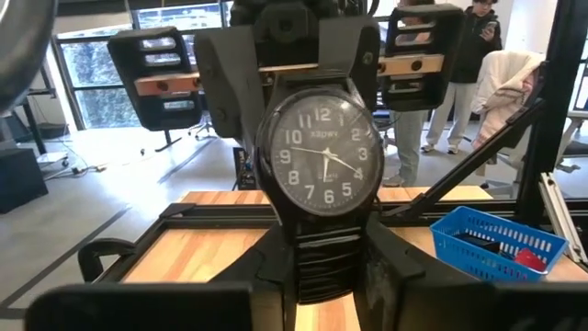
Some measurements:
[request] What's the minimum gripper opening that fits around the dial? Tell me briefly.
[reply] Around 0.030 m, I'd say.
